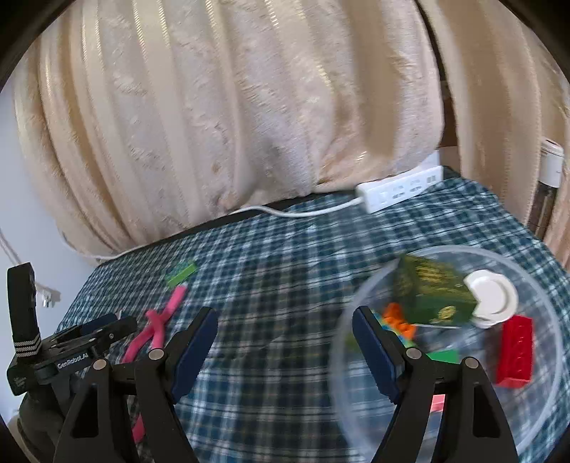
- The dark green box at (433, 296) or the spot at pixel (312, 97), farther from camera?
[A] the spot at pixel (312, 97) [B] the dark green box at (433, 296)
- A
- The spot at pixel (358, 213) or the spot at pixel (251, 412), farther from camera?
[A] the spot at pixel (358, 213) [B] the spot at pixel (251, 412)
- A
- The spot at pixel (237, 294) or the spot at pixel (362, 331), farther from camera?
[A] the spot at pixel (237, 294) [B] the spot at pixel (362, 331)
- A
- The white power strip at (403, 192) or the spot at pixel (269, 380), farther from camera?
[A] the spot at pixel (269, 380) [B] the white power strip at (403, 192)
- B
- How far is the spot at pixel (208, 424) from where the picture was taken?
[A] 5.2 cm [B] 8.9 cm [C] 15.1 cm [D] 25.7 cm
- C
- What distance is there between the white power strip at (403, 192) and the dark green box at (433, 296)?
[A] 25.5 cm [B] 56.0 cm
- A
